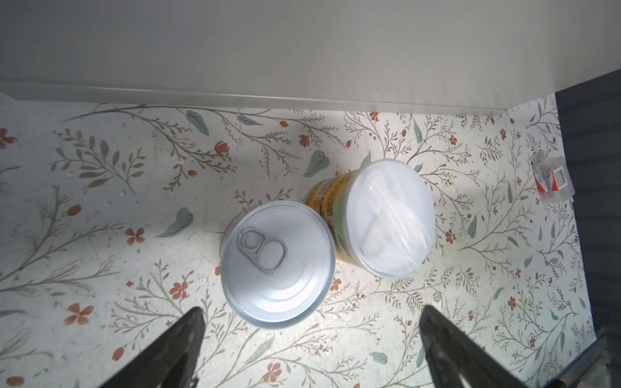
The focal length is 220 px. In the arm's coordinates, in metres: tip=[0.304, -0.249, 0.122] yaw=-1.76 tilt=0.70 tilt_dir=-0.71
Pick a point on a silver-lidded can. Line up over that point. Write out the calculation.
Silver-lidded can: pixel (277, 252)
Spot straight below the gripper: (278, 289)
Offset right in the image ≈ -0.001 m
Offset up in the image ≈ 0.021 m
Image right, in the arm's axes = (cos(yaw), sin(yaw)) = (cos(-1.76), sin(-1.76)) = (-0.188, -0.982)
Image up, in the arm's axes = (-sin(yaw), cos(yaw)) = (0.982, -0.188)
Move = offset right × image right + offset up × image up = -0.001 × (-0.188, -0.982) + 0.021 × (0.982, -0.188) = (0.021, -0.003) m
New position = tip + move = (0.304, -0.249) + (0.021, -0.003) = (0.325, -0.252) m
Length of the move = √(0.021² + (-0.003)²) = 0.021 m
Lined up before moving (within 0.02 m)? 0.021 ≥ 0.02, so no
